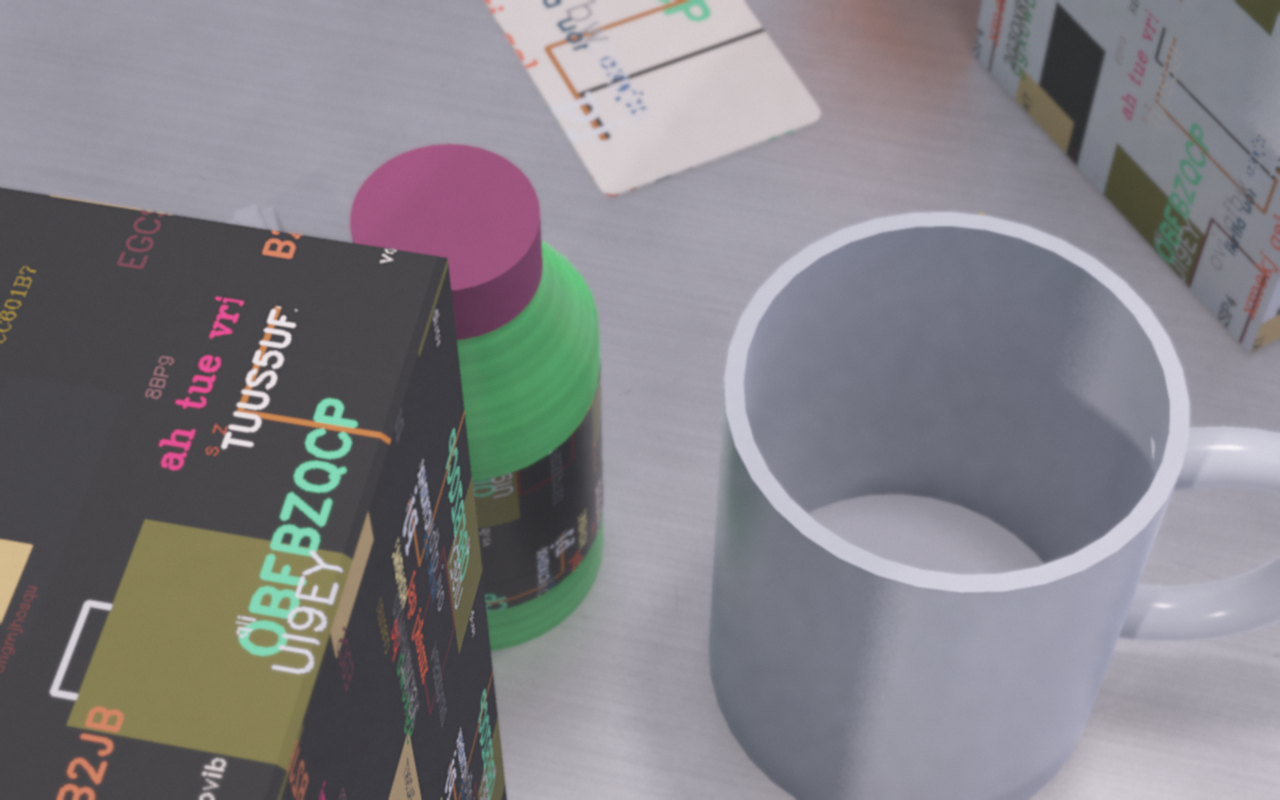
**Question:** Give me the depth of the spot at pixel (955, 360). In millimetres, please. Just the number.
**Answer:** 396

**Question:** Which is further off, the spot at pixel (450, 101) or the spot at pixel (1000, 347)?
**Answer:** spot at pixel (450, 101)

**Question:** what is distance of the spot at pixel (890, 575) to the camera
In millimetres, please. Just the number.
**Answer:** 328

